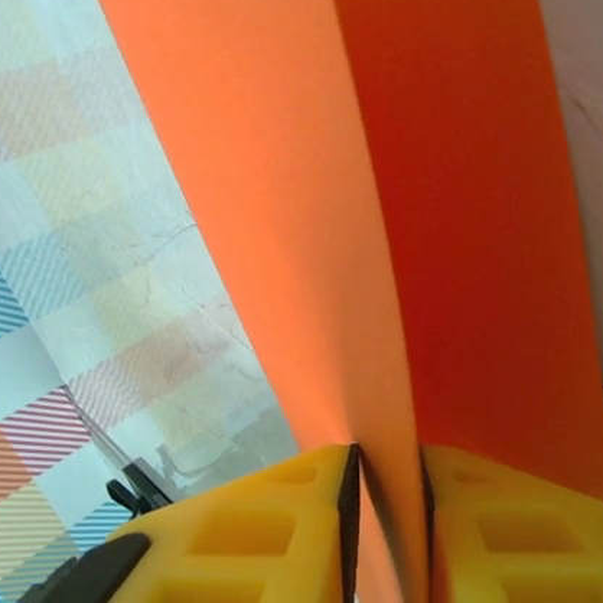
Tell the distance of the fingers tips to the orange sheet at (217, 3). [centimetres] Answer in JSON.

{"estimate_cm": 7.9}

